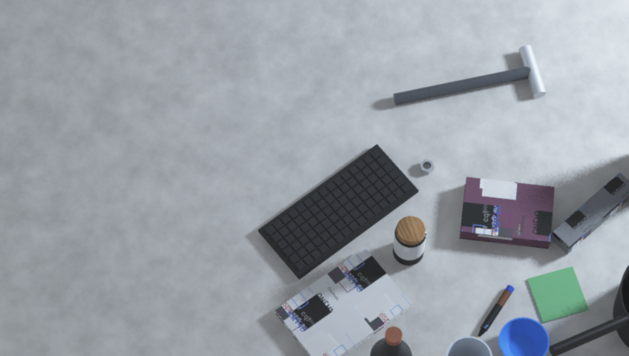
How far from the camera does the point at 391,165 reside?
373.7 centimetres

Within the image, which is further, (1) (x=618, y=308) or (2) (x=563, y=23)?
(2) (x=563, y=23)

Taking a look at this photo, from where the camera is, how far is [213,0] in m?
3.912

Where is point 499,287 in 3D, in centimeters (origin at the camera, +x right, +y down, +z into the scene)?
(35.9, 21.2, 364.1)

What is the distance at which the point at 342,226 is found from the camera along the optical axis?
367.6 centimetres

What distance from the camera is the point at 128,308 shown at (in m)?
3.620

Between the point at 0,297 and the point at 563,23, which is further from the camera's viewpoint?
the point at 563,23

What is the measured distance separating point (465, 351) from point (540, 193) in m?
0.360

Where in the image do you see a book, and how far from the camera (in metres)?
[507,213], 3.673 metres

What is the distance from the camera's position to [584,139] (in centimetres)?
377.8

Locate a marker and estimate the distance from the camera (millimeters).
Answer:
[495,310], 3605 millimeters

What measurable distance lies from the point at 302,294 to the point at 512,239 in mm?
425

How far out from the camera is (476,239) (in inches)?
144.89

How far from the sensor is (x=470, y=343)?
11.550ft

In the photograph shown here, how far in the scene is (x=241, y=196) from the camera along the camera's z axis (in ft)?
12.210

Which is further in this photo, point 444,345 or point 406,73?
point 406,73

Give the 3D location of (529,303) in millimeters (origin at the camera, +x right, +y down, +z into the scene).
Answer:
(415, 243, 3627)

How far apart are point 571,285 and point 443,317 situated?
0.847ft

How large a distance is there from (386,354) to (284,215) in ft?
1.529
